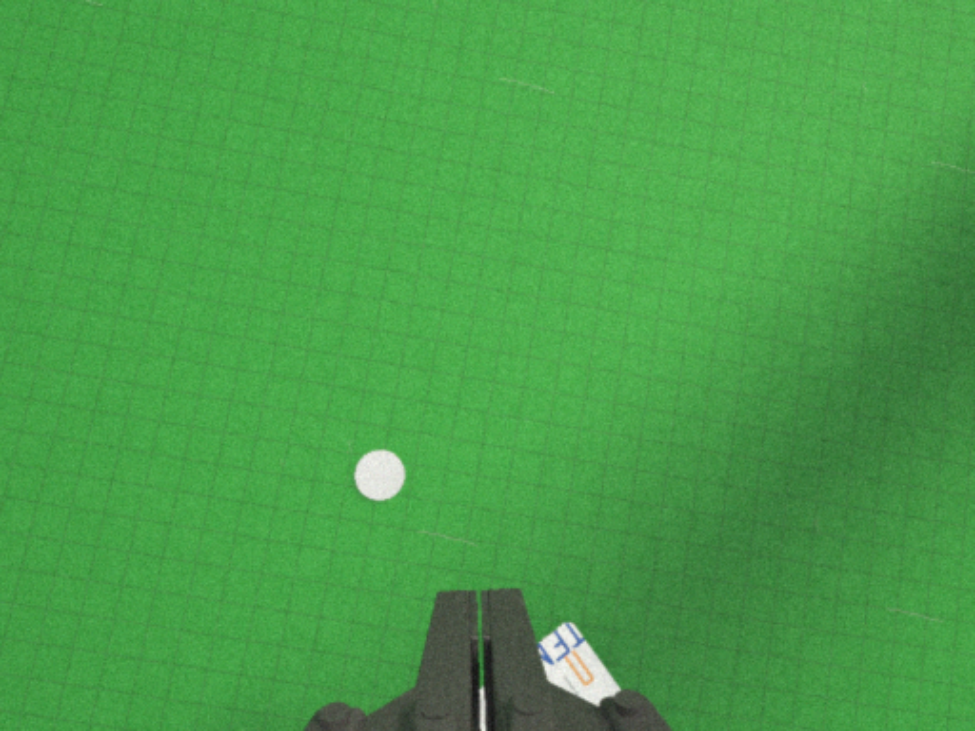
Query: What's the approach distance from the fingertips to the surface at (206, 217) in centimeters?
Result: 12.2
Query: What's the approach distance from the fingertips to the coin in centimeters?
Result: 10.0
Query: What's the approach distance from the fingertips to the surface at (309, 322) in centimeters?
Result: 11.4
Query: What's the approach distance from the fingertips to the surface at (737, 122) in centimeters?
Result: 13.8
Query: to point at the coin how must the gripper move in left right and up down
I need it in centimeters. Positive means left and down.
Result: (3.5, -0.8)
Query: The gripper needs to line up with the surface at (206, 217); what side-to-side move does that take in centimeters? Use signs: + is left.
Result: 10.2
